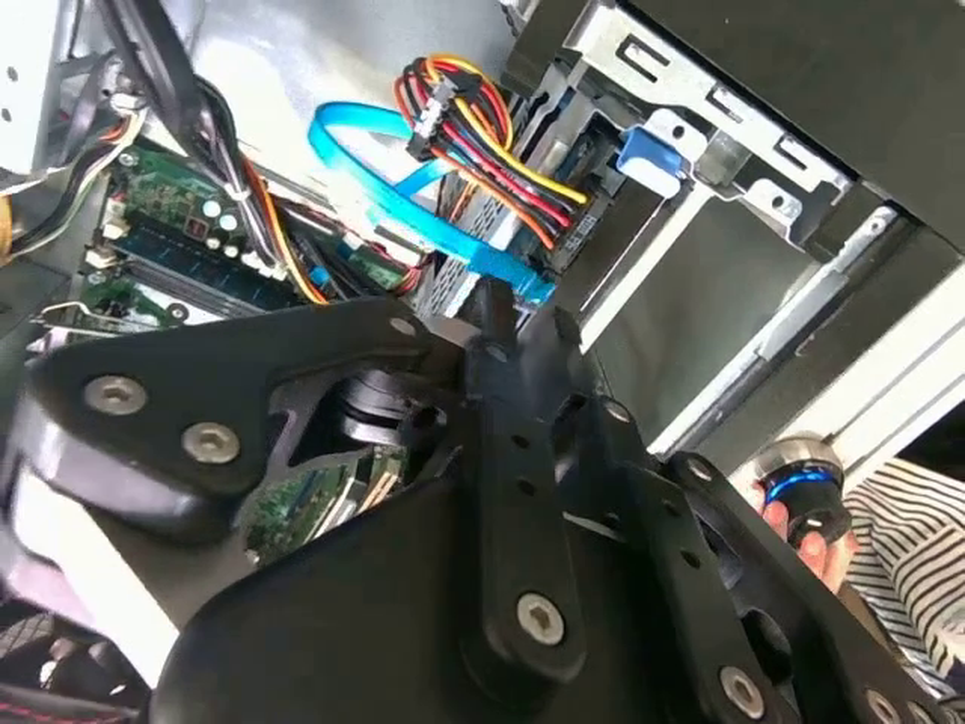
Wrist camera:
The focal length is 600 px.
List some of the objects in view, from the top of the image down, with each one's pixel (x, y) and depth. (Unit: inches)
- metal drive bracket: [631, 53]; 5.1 in
- multicolored power cable: [475, 136]; 6.1 in
- blue flat cable: [428, 172]; 9.4 in
- green circuit board: [160, 186]; 11.5 in
- black cable bundle: [58, 216]; 11.5 in
- green circuit board: [116, 303]; 12.6 in
- green circuit board: [284, 516]; 16.5 in

